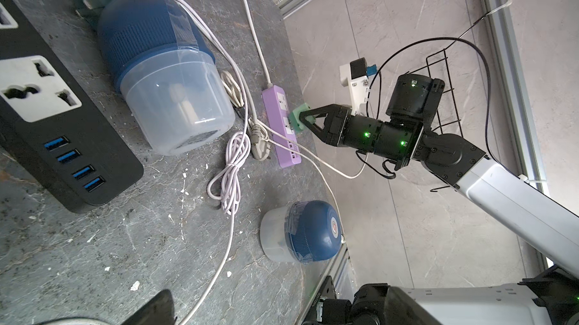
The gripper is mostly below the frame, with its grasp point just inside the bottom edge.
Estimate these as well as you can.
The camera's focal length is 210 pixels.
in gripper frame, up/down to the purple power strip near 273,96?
Move 3.8 cm up.
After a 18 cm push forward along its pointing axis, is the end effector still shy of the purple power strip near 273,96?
Yes.
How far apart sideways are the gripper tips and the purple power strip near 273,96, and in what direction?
Best guess: 1.3 cm to the left.
